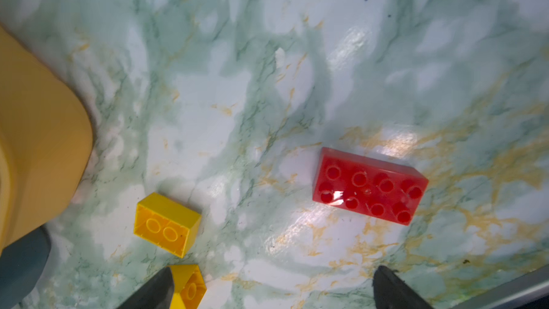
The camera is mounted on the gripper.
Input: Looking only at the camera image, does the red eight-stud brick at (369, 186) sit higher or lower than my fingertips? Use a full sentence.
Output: In the camera image, the red eight-stud brick at (369, 186) appears higher than the fingertips.
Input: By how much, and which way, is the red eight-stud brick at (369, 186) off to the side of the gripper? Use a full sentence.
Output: Measured left/right from the fingertips, the red eight-stud brick at (369, 186) sits 6.3 centimeters to the right.
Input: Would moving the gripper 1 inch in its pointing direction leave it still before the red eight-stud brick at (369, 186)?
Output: Yes.
